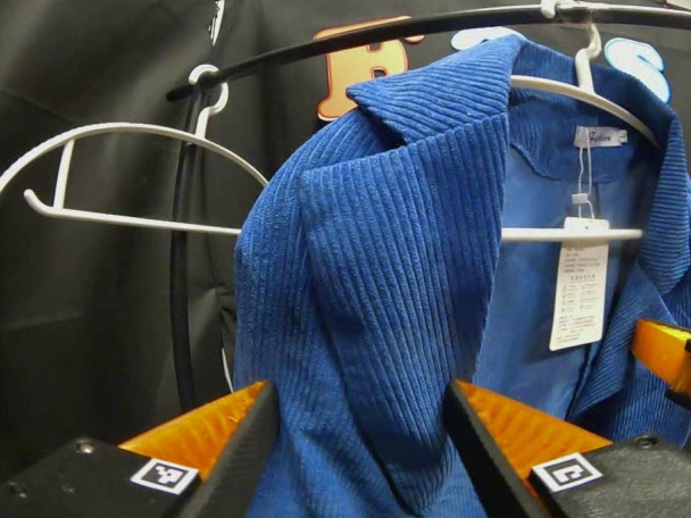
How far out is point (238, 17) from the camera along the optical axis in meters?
0.82

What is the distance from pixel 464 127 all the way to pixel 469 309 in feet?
0.22

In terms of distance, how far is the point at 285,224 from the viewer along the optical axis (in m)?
0.11

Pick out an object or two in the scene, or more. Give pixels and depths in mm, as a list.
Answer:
- black rail (434, 23): 202 mm
- blue jacket (377, 282): 109 mm

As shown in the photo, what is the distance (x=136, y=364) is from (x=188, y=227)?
0.47 metres

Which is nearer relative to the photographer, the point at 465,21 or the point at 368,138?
the point at 368,138

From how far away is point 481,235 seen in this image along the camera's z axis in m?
0.11

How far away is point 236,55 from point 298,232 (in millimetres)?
975

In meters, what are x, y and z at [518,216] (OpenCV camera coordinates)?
(0.094, -0.025, 0.181)

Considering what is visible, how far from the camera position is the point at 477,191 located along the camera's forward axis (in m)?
0.11

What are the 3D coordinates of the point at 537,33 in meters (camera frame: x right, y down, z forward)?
(0.471, -0.617, 0.635)

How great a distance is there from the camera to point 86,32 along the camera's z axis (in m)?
0.39

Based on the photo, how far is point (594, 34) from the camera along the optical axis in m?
0.15

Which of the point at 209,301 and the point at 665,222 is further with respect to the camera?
the point at 209,301

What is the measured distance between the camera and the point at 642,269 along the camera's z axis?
179 millimetres

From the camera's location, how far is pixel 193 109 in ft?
1.02

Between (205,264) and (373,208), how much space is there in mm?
739
